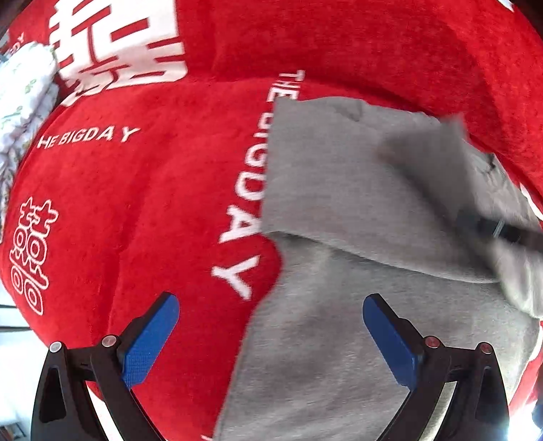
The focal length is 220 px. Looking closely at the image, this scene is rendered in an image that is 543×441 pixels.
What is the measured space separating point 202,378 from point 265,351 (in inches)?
2.63

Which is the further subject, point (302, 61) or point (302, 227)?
point (302, 61)

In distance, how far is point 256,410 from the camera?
0.116 metres

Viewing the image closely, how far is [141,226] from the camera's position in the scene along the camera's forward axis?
7.91 inches

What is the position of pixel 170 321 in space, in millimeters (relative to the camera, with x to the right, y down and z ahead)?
(-51, 51, 95)

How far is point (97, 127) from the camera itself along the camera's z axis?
0.240 meters

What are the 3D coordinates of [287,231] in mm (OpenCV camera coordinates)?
(11, 7, 147)

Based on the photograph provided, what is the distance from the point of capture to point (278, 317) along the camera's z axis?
13.5cm

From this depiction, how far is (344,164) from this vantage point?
0.608 feet

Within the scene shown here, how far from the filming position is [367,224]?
0.514 feet

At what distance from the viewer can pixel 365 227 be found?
0.509 feet

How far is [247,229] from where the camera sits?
0.578 ft

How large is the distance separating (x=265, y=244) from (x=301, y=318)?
63mm

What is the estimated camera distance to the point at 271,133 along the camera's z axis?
196 millimetres

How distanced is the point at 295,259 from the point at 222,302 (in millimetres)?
66

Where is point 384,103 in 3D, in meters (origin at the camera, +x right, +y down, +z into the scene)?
(0.144, -0.151, 0.228)

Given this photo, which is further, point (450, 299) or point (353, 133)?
point (353, 133)

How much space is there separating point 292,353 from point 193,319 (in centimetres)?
8.2

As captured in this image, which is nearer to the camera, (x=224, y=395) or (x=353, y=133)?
(x=224, y=395)

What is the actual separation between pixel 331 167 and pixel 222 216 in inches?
4.04

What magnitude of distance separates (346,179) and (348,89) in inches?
5.97
